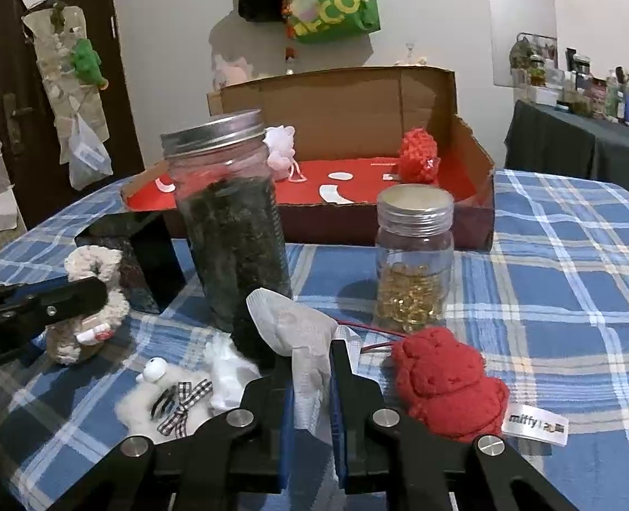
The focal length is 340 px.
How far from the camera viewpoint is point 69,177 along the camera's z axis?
1210mm

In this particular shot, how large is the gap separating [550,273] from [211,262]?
0.793 feet

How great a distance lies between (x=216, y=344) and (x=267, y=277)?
49 millimetres

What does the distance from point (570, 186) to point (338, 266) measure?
361 mm

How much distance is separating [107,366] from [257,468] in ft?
0.575

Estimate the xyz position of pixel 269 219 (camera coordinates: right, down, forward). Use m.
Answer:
(-0.025, -0.020, 0.185)

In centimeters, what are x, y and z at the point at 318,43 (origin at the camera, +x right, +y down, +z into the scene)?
(2.1, -86.1, 119.6)

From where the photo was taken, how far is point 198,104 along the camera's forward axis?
4.796 feet

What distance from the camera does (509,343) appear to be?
169 mm

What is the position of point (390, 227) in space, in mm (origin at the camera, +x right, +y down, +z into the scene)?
(38, -14, 168)

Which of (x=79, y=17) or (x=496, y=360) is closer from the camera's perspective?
(x=496, y=360)

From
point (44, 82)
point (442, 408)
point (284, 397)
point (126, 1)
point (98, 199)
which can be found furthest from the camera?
point (126, 1)

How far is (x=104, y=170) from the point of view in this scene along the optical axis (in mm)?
1261

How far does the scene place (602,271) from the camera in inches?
8.17

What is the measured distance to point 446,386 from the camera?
12.5cm

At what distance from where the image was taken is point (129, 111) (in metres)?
1.527

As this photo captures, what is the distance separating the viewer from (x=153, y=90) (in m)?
1.472

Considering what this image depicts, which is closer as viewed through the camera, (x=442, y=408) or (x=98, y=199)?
(x=442, y=408)

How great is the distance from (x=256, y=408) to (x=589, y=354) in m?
0.187

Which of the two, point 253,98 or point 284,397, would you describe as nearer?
point 284,397

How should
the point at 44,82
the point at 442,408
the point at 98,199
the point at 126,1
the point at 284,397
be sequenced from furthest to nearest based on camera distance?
the point at 126,1 → the point at 44,82 → the point at 98,199 → the point at 442,408 → the point at 284,397

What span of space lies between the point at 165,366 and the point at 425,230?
15.4 cm

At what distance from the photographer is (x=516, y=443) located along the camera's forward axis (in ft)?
0.383
